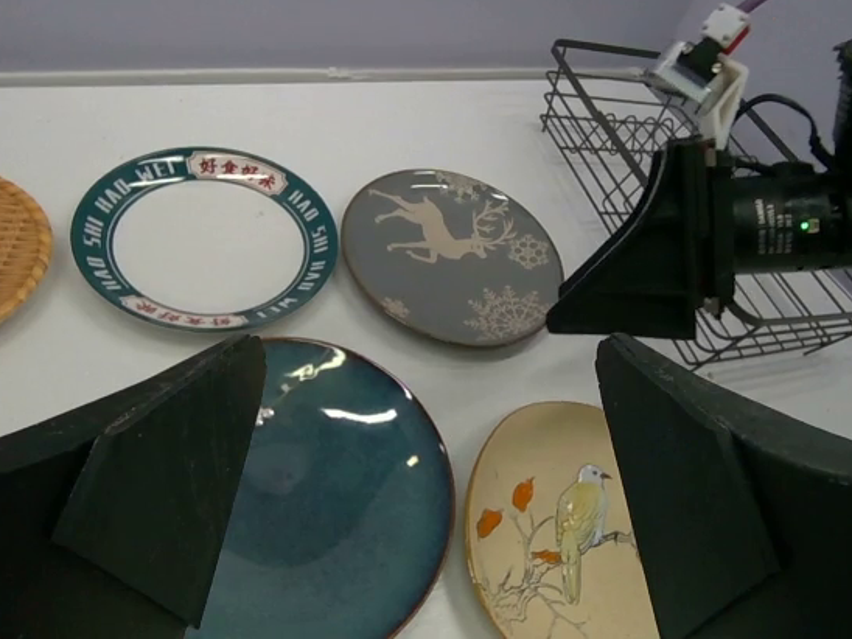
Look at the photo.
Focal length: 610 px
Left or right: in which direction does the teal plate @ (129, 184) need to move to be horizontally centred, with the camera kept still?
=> Right.
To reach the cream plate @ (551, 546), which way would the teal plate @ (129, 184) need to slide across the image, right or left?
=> Right.
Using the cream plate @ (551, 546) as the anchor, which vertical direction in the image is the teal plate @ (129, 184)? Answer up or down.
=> Up.
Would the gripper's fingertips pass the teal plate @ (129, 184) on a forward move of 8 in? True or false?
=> False.
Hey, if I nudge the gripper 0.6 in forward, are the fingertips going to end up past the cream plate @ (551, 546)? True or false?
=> False.
